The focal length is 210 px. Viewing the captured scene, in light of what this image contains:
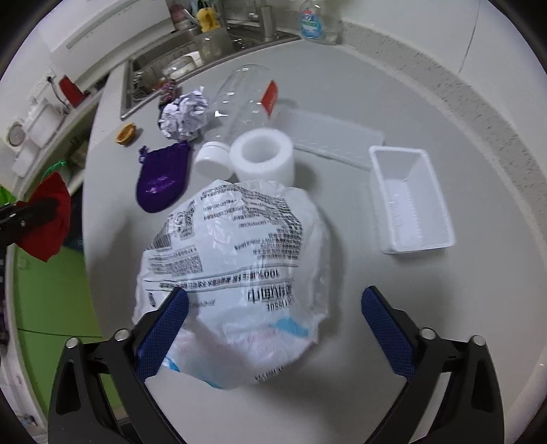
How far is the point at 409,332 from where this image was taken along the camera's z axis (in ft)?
0.210

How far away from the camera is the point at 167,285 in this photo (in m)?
0.109

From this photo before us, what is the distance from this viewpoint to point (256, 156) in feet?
0.461

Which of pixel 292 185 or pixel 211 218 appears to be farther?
pixel 292 185

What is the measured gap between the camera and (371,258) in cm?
14.3

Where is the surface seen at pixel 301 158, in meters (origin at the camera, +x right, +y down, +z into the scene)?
(0.023, -0.066, 0.179)

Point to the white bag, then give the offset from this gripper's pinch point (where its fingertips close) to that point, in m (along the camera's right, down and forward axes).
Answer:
(236,270), offset (-0.020, -0.018, -0.030)

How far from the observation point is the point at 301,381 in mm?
118

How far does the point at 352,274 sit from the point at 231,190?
10.0 cm

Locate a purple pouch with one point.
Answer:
(161,180)

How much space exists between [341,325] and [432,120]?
0.270 meters

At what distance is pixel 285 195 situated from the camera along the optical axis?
0.126 m

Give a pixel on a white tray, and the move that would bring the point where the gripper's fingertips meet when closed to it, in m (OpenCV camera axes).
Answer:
[409, 200], offset (0.115, -0.063, 0.025)

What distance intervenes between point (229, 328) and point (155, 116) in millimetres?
311

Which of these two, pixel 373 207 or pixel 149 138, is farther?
pixel 149 138

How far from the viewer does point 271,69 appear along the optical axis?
0.248 meters

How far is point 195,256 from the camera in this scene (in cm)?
11.0

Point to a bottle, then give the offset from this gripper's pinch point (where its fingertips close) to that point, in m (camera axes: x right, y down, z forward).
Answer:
[239,98], offset (-0.033, -0.155, 0.028)

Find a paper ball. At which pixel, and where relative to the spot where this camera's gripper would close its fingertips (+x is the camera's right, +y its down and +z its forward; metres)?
[184, 116], offset (-0.095, -0.155, 0.047)

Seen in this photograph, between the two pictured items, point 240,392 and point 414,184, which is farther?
point 414,184

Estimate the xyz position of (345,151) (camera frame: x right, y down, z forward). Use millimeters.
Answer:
(64, -74, 176)

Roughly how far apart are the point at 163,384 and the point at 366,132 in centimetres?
30.2

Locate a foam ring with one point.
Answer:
(262, 157)
